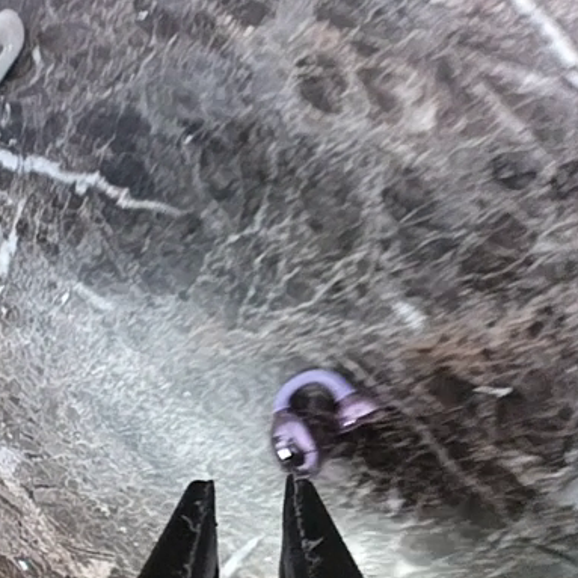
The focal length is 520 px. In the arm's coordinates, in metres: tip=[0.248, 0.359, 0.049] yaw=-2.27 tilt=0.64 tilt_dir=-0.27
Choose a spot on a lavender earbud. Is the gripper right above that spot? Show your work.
Lavender earbud: pixel (296, 450)
Going straight down, the gripper lands at: (248, 502)
Error right in the picture ≈ 0.002 m
Error up in the picture ≈ 0.001 m
Picture right, in the arm's axes = (cos(yaw), sin(yaw)) = (cos(-2.27), sin(-2.27)) = (-0.644, -0.765)
Picture up, in the arm's axes = (-sin(yaw), cos(yaw)) = (0.765, -0.644)
Move = error right * picture right + error up * picture up = 0.002 * (-0.644, -0.765) + 0.001 * (0.765, -0.644) = (-0.001, -0.002) m
Goal = tip + move = (0.248, 0.359) + (-0.001, -0.002) = (0.247, 0.357) m
Length of the move = sqrt((-0.001)^2 + (-0.002)^2) = 0.002 m
Lined up (within 0.02 m)? 0.002 < 0.02, so yes
